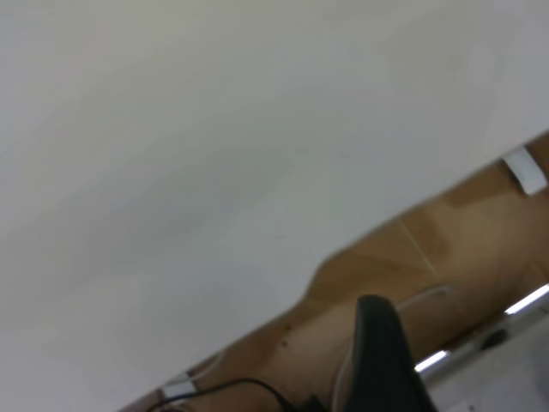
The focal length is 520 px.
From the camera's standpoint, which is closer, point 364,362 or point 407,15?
point 364,362

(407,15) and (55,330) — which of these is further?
(407,15)

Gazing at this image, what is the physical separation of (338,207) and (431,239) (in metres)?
0.989

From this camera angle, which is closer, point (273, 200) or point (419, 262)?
point (273, 200)

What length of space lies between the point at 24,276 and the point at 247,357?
2.848ft

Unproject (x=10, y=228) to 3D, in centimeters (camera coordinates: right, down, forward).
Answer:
(-24.3, 1.5, 47.9)

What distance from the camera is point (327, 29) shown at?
532mm

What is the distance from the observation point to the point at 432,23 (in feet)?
1.748

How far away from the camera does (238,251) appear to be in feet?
1.553

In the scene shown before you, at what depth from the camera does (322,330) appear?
1.292 metres

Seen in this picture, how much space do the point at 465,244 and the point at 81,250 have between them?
1.140 m

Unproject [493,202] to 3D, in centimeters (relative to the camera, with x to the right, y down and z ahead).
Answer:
(57.0, -2.7, 141.6)

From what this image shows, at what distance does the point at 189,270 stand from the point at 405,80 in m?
0.277

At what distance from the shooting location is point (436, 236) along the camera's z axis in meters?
1.407

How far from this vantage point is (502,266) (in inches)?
54.17

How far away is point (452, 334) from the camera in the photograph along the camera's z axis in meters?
1.324

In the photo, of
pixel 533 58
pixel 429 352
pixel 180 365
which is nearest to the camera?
pixel 180 365

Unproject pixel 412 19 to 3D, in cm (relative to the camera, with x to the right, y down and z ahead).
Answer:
(13.3, -19.5, 53.4)

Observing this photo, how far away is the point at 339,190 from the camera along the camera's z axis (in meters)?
0.488

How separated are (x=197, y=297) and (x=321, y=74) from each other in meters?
0.246

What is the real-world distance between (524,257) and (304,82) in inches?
42.52

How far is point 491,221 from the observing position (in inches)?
55.39

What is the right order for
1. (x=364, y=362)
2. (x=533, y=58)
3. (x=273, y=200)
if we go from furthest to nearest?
(x=533, y=58)
(x=273, y=200)
(x=364, y=362)
